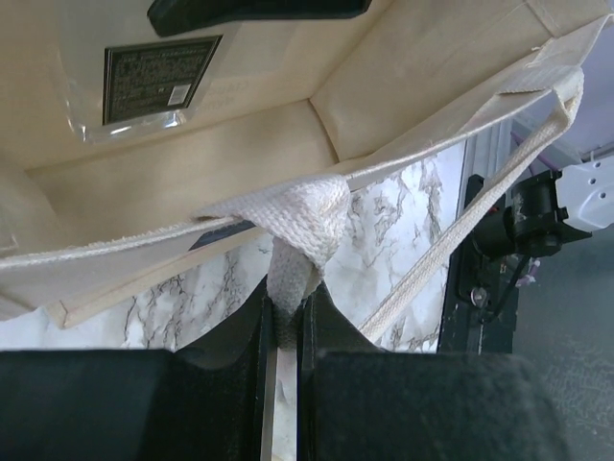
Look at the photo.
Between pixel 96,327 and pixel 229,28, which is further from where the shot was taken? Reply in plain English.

Pixel 96,327 is more distant.

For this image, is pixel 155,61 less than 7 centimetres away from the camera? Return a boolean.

False

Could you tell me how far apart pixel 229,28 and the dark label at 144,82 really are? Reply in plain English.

Best guess: 5.1 centimetres.

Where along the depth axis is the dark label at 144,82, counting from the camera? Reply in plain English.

Approximately 18.6 centimetres.

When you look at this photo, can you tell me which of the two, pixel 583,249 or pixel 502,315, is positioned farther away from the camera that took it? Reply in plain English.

Pixel 583,249 is more distant.

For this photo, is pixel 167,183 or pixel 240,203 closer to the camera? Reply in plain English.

Pixel 240,203 is closer.

